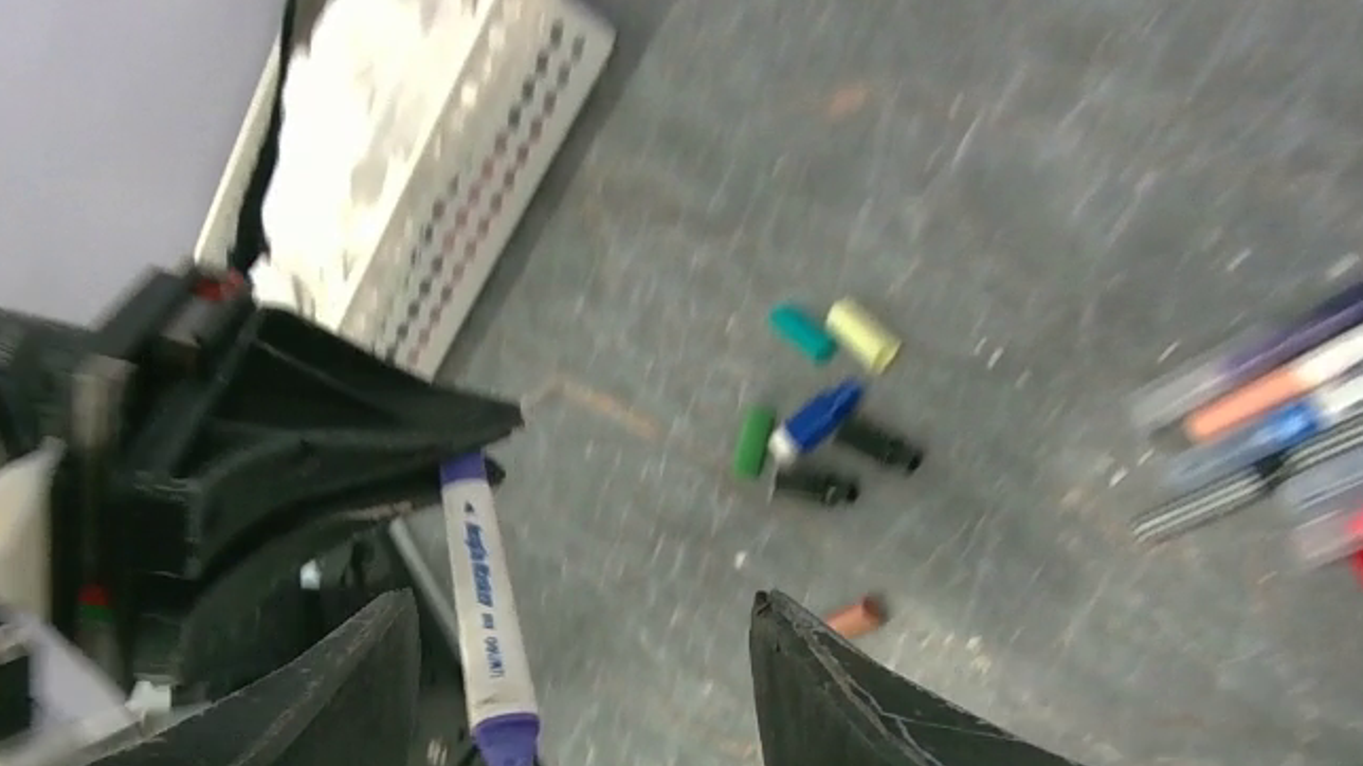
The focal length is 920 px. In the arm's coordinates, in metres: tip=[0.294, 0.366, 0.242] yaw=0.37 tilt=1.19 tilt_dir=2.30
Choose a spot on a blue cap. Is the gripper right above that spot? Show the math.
Blue cap: pixel (509, 731)
Where the gripper would land: (1026, 636)
Gap right in the picture ≈ -0.031 m
Gap up in the picture ≈ -0.021 m
Picture right, in the arm's axes = (cos(yaw), sin(yaw)) = (cos(0.37), sin(0.37)) = (0.932, 0.362)
Picture up, in the arm's axes = (-sin(yaw), cos(yaw)) = (-0.362, 0.932)
Move = gap right × picture right + gap up × picture up = -0.031 × (0.932, 0.362) + (-0.021) × (-0.362, 0.932) = (-0.021, -0.031) m
Target = tip + move = (0.294, 0.366) + (-0.021, -0.031) = (0.273, 0.335) m
Length of the move = √((-0.021)² + (-0.031)²) = 0.037 m
Lined up (within 0.02 m)? 0.037 ≥ 0.02, so no
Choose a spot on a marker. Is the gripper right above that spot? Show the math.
Marker: pixel (496, 667)
Where the gripper would land: (1026, 636)
Gap right in the picture ≈ -0.039 m
Gap up in the picture ≈ -0.010 m
Picture right, in the arm's axes = (cos(yaw), sin(yaw)) = (cos(0.37), sin(0.37)) = (0.932, 0.362)
Picture up, in the arm's axes = (-sin(yaw), cos(yaw)) = (-0.362, 0.932)
Move = gap right × picture right + gap up × picture up = -0.039 × (0.932, 0.362) + (-0.010) × (-0.362, 0.932) = (-0.033, -0.023) m
Target = tip + move = (0.294, 0.366) + (-0.033, -0.023) = (0.261, 0.343) m
Length of the move = √((-0.033)² + (-0.023)²) = 0.040 m
Lined up (within 0.02 m)? 0.040 ≥ 0.02, so no
